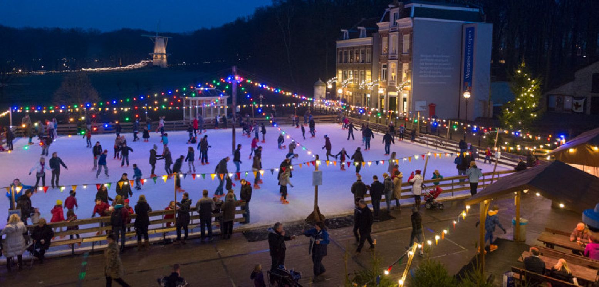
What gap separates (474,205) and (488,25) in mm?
25255

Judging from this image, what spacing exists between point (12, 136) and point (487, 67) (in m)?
32.1

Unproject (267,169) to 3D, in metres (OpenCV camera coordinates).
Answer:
(-1.18, 0.97, 17.27)

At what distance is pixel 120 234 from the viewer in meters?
10.8

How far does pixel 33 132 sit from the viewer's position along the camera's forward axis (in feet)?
93.9

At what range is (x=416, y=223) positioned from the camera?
32.5 ft

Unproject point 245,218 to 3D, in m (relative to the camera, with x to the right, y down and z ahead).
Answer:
(-1.42, 1.99, 12.37)

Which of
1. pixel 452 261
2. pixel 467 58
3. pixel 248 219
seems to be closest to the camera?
pixel 452 261

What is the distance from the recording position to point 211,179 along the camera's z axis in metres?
17.7

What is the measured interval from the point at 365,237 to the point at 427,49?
93.6 ft

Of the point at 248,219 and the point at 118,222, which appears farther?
the point at 248,219

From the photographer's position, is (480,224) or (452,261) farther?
(452,261)

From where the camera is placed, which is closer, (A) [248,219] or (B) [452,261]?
(B) [452,261]

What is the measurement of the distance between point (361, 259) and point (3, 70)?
52.8 m

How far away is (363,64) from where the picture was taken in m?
43.7

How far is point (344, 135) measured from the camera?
30.0 m

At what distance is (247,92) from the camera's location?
55.2m

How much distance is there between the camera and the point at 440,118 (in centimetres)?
3697

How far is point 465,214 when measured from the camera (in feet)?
39.1

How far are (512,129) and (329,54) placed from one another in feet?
105

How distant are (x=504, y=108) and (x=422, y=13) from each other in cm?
1124

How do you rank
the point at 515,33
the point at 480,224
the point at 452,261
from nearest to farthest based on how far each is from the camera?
the point at 480,224
the point at 452,261
the point at 515,33

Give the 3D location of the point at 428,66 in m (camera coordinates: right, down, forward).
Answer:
(9.93, -5.93, 36.06)
